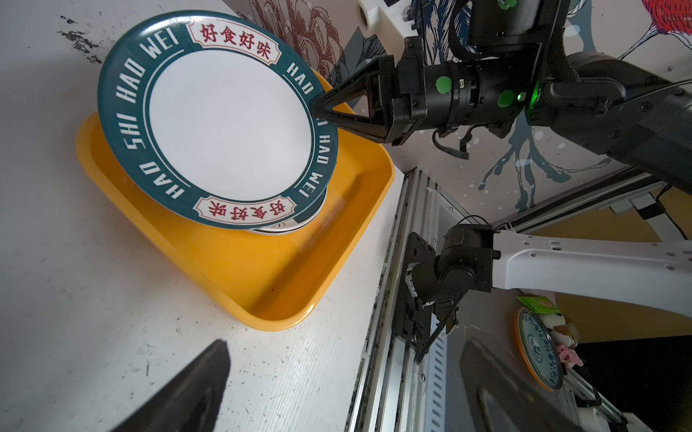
Input: In the actual world, the spot at pixel (x=514, y=245) is how far from the spot at pixel (x=353, y=71)? Roughly is fine.
Output: about 0.45 m
Input: In the actual world, the spot at pixel (x=428, y=333) is how far from the spot at pixel (x=353, y=415)? Roughly is fine.
Output: about 0.17 m
Input: In the actual world, the spot at pixel (x=560, y=178) is how far from the spot at pixel (x=394, y=102)? Roughly is fine.
Output: about 0.56 m
